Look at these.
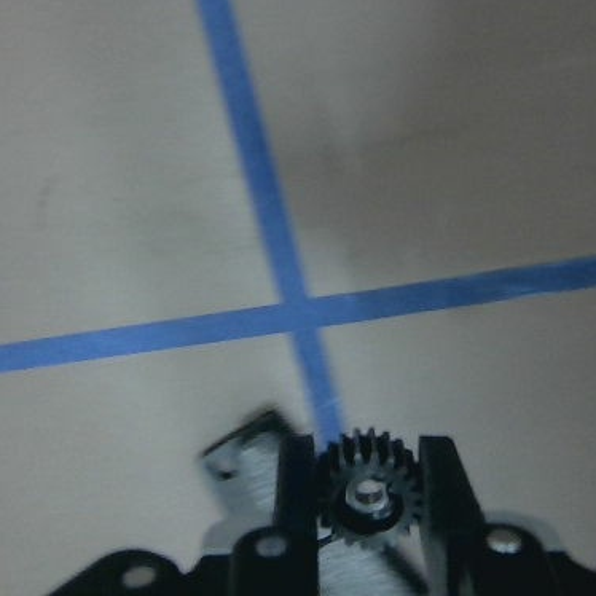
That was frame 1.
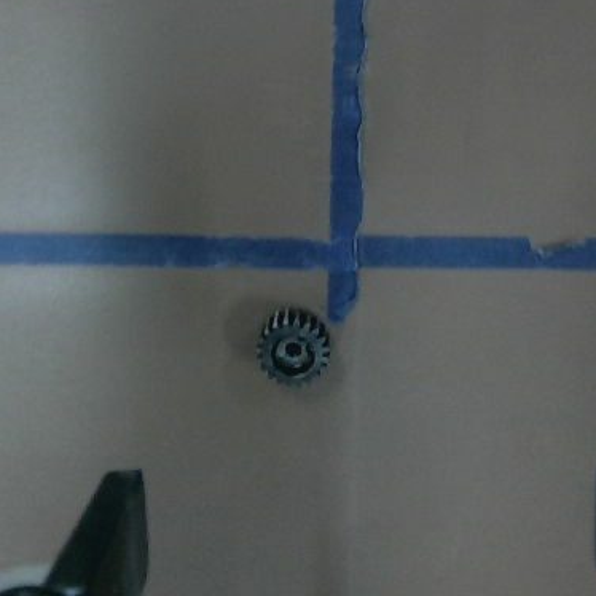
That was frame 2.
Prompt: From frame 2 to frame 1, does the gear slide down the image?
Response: yes

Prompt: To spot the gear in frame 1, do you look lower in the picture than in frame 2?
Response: yes

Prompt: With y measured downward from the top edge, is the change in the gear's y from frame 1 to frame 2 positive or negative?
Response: negative

